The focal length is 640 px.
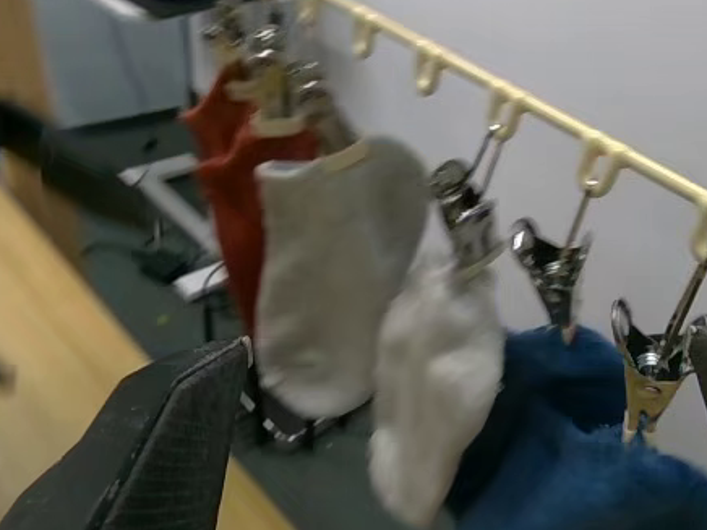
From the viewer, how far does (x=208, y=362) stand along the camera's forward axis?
93 millimetres

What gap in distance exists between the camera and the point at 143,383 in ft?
0.272

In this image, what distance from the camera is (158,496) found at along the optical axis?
0.233ft

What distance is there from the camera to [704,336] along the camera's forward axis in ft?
0.309

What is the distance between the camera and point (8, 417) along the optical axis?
37.8 centimetres

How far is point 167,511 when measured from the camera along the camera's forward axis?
0.240 feet
